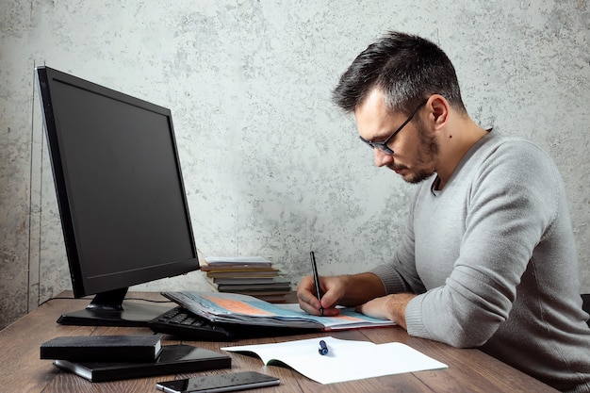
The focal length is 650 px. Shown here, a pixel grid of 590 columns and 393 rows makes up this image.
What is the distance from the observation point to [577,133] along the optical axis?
2613mm

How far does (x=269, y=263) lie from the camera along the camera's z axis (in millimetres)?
2240

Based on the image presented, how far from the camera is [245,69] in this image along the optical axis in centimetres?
243

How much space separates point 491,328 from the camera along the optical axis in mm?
1412

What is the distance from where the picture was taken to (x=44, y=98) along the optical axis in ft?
4.49

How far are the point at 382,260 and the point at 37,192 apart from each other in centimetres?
129

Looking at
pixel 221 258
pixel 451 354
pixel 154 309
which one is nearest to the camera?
pixel 451 354

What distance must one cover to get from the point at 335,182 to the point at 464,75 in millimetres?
658

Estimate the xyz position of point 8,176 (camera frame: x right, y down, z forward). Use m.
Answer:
(-1.00, -0.07, 2.27)

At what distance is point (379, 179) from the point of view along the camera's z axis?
8.27 feet

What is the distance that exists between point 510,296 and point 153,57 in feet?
5.03

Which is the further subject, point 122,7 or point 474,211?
point 122,7

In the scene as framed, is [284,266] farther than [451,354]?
Yes

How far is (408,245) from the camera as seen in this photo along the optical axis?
2146mm

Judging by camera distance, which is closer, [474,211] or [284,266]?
[474,211]

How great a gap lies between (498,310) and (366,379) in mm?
448

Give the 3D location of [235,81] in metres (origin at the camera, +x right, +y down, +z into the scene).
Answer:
(-0.22, -0.43, 2.42)

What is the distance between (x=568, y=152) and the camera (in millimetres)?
2611

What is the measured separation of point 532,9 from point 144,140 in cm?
166

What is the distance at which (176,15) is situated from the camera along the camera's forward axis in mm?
2375

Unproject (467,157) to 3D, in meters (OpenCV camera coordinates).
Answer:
(0.47, -0.11, 1.78)

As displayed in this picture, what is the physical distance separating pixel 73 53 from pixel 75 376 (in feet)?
5.00

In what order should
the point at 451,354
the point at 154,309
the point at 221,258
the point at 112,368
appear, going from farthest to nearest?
the point at 221,258 > the point at 154,309 > the point at 451,354 > the point at 112,368
